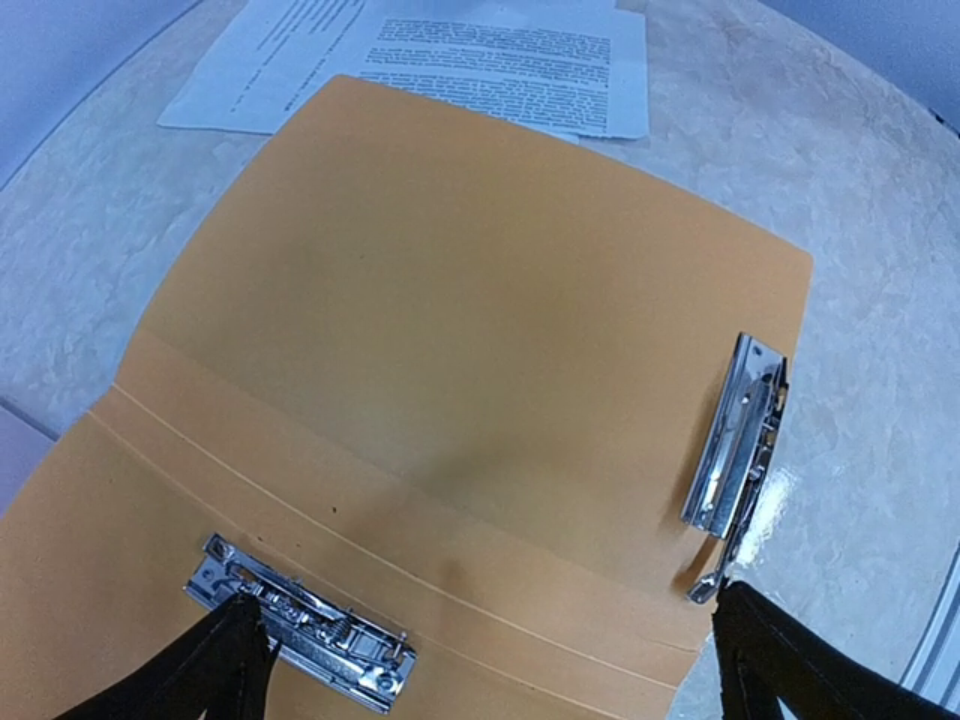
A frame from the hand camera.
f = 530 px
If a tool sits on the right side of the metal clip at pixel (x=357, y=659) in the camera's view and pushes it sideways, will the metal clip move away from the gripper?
yes

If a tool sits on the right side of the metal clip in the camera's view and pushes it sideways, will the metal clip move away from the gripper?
yes

